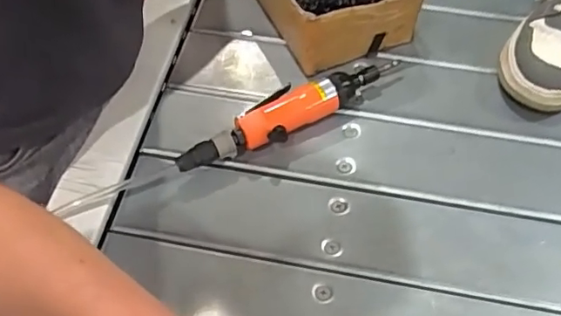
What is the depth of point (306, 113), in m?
0.58
